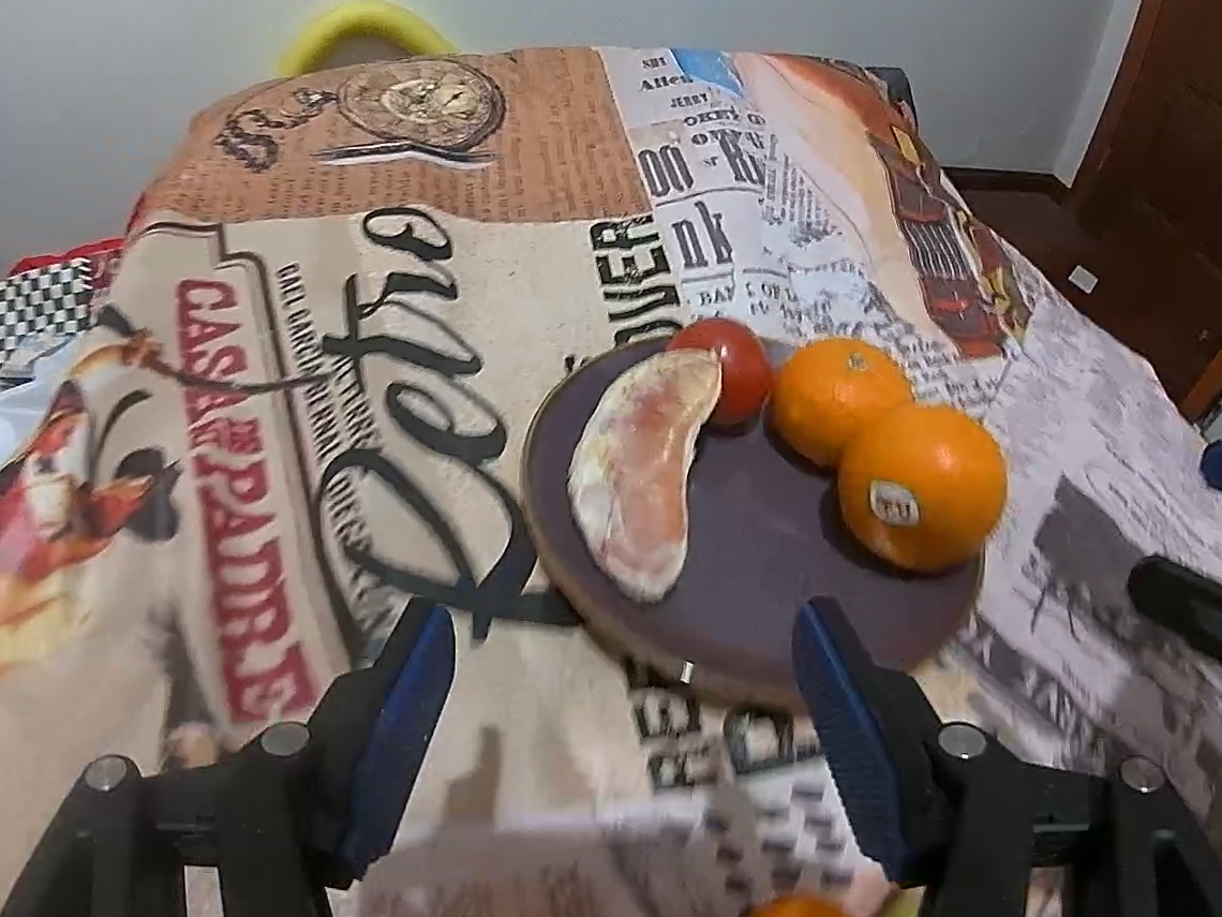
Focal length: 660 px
[request] Estimate the peeled pomelo wedge's real width, not how big it looks in the image. Report lengths in millimetres.
[reply] 43 mm
[request] What's the range from the camera to the tomato near (746, 375)? Report lengths in millimetres.
[reply] 279 mm
